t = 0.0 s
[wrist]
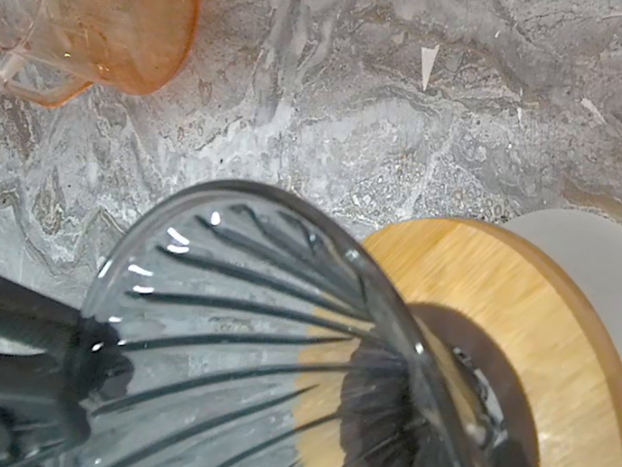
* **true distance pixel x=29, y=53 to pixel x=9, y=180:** 23 cm
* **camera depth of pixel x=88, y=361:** 15 cm
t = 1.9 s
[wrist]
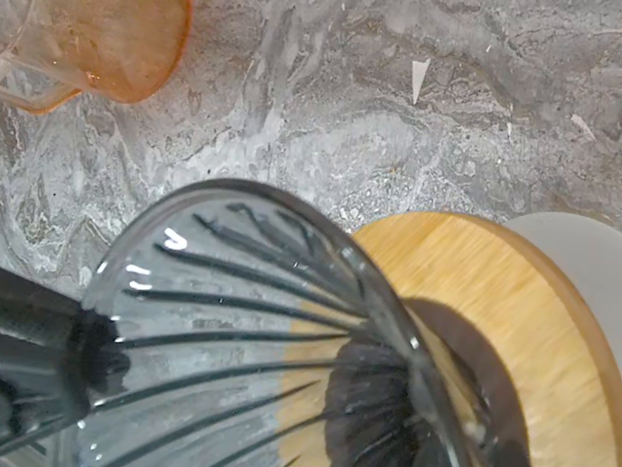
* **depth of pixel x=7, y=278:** 16 cm
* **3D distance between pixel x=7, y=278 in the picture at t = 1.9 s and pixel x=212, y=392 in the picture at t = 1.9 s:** 5 cm
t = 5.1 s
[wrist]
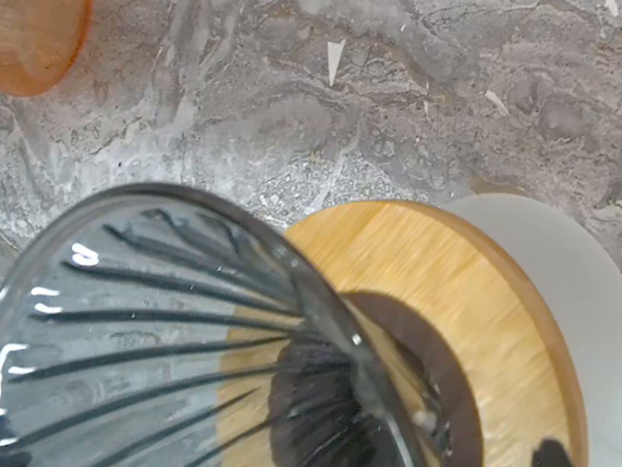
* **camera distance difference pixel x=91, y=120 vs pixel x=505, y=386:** 27 cm
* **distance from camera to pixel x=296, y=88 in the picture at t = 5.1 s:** 29 cm
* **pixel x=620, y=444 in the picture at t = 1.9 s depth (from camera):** 12 cm
